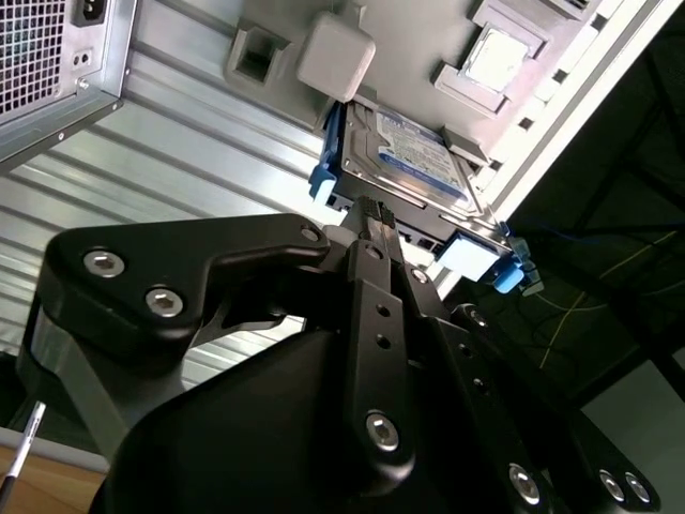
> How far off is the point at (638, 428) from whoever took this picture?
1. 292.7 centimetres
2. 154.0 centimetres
2. 154.0 centimetres
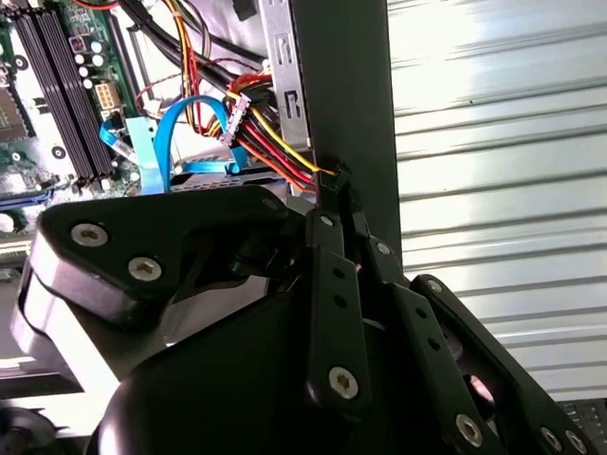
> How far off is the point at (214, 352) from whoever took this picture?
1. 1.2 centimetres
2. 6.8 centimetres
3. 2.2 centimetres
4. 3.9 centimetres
2. 6.8 centimetres
